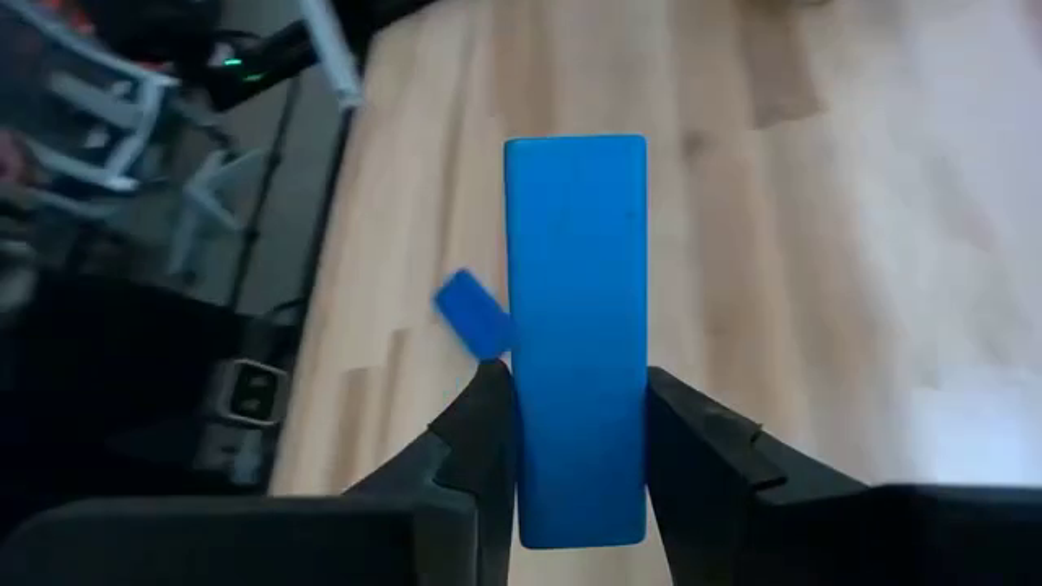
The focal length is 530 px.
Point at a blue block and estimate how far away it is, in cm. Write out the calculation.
Position in the image: (577, 176)
Edge pixels: (575, 137), (575, 546)
Size in the image = 546 - 137 = 409 px
True size: about 7.5 cm
Depth = focal length * true size / size in the image = 530 * 7.5 / 409 = 9.7 cm
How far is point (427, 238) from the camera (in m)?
0.42
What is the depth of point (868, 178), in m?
0.27
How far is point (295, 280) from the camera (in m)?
0.48
